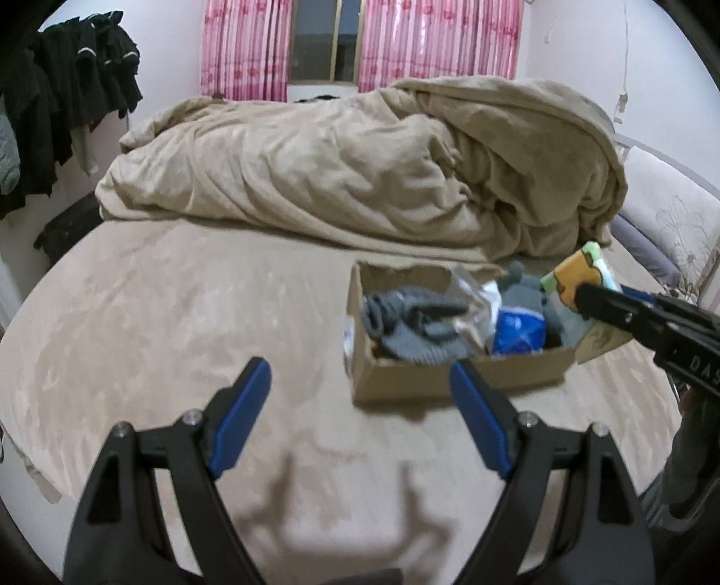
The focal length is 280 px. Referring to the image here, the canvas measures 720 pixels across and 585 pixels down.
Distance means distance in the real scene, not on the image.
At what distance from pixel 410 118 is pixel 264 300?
367 mm

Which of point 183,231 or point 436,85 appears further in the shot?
point 183,231

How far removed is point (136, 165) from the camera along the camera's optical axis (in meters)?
0.415

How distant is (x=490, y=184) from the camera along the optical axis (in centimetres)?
39.7

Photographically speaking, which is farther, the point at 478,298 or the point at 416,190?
the point at 416,190

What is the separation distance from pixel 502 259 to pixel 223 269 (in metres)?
0.470

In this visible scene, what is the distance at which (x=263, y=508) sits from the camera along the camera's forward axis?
148 millimetres

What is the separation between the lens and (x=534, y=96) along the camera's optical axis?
0.252 metres

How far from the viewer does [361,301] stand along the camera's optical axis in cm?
22.6

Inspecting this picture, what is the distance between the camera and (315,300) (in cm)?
32.4

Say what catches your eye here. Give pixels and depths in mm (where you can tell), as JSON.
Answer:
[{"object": "beige bed", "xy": [157, 315], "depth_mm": 270}, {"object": "pillow", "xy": [665, 216]}, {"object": "blue packet", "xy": [519, 335], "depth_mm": 237}, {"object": "crumpled beige duvet", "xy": [383, 171], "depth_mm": 367}, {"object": "cardboard box", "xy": [416, 382], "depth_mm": 203}, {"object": "clear bag", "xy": [473, 293]}]

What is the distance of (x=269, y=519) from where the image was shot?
141mm

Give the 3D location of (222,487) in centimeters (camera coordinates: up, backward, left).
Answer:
(-15.0, -15.3, 10.4)

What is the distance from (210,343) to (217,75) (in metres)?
2.923

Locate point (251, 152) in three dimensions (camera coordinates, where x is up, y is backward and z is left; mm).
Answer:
(235, -401, 180)

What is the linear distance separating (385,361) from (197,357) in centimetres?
18.9

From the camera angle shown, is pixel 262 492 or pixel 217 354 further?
pixel 217 354

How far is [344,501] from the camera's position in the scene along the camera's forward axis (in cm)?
16.2
